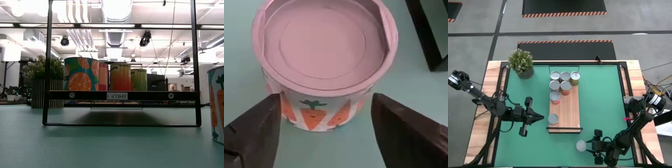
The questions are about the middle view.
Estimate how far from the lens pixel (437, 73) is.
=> 17.7cm
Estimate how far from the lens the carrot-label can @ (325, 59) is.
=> 11.1cm
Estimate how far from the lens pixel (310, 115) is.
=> 11.6cm
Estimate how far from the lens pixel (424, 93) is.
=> 17.0cm
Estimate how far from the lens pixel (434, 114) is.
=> 16.4cm
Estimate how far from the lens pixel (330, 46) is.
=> 11.4cm
